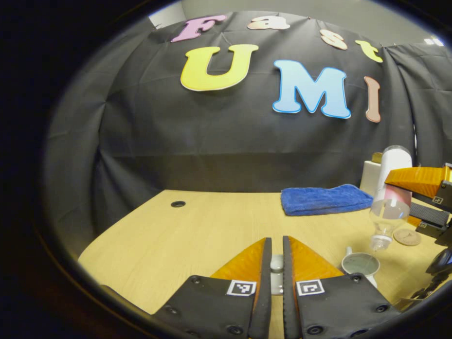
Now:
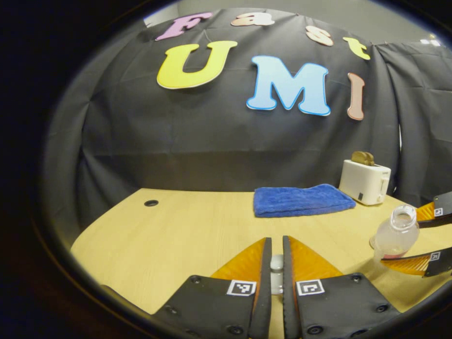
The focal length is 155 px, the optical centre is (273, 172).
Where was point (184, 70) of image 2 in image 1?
[208, 72]
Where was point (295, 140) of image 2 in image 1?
[319, 142]
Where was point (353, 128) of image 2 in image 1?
[372, 130]
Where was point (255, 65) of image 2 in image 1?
[277, 69]
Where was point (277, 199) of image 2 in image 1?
[305, 199]
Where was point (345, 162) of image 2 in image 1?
[366, 163]
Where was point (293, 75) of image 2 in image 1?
[314, 79]
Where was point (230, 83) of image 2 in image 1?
[255, 87]
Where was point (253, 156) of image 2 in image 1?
[280, 158]
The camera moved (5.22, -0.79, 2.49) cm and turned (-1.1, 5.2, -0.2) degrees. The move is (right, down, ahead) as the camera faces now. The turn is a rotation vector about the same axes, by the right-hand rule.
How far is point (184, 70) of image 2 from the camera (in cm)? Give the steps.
Match in image 1: (208, 72)
Lens distortion: too large to triangulate
Estimated depth ~ 45.3 cm
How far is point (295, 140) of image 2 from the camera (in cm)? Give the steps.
Match in image 1: (319, 142)
Lens distortion: too large to triangulate
Estimated depth ~ 66.0 cm
